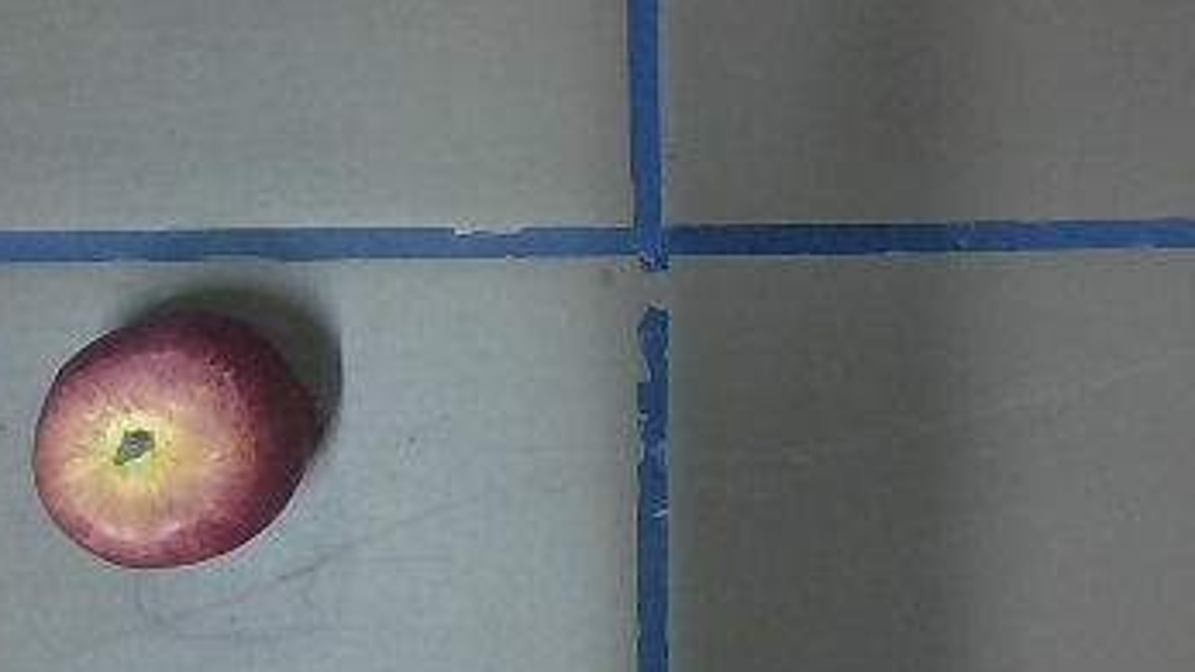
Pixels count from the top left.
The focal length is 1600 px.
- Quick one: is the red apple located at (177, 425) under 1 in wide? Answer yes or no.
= No
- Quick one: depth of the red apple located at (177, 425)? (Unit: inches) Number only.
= 17.8
